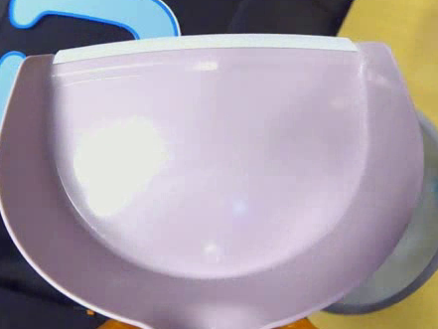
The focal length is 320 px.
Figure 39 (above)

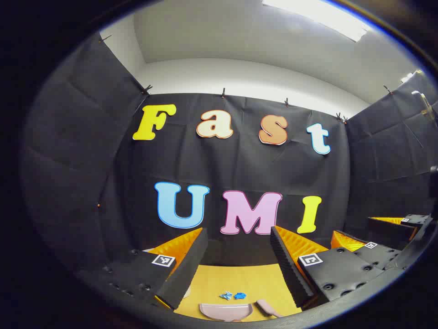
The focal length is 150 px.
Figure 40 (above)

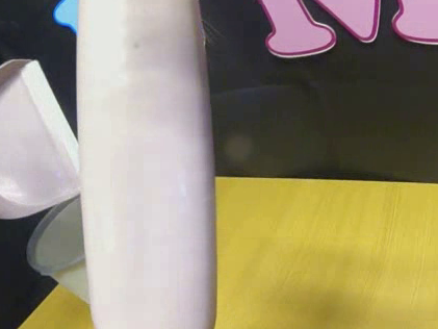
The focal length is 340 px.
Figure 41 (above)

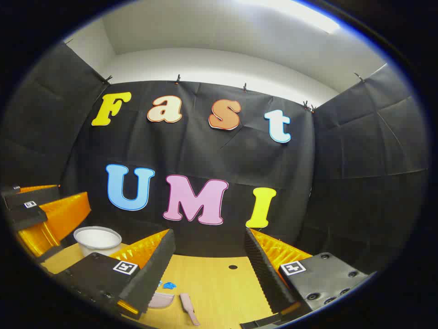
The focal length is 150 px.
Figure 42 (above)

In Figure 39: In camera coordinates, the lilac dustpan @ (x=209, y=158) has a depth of 150mm.
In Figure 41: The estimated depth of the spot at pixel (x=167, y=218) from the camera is 83mm.
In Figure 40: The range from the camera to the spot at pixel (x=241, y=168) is 685mm.
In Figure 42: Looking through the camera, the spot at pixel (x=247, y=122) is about 1045mm away.
